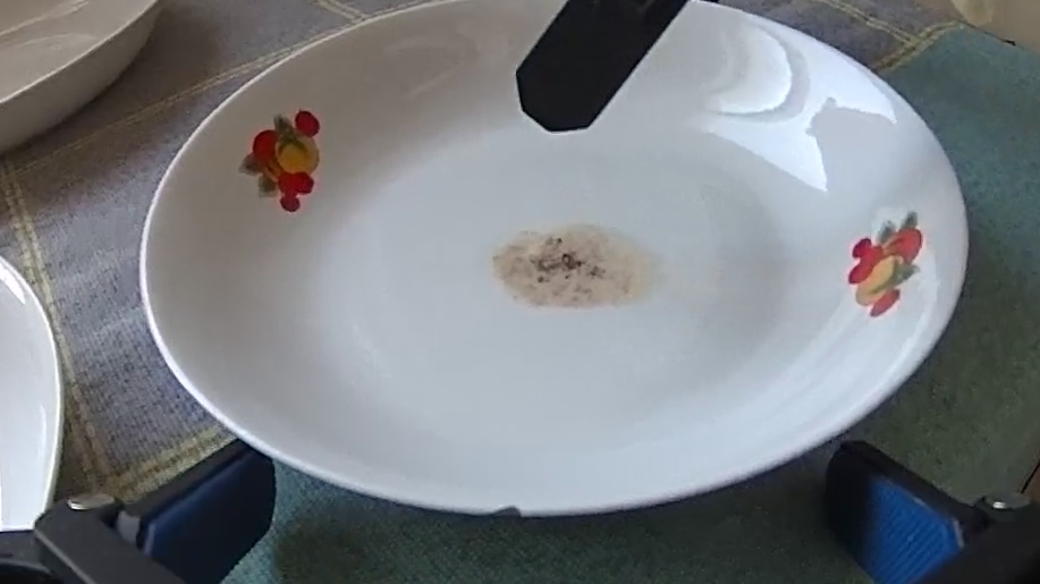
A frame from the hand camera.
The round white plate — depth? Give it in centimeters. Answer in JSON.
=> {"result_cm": 18.4}
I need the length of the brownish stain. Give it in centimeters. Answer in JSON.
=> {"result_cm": 3.7}
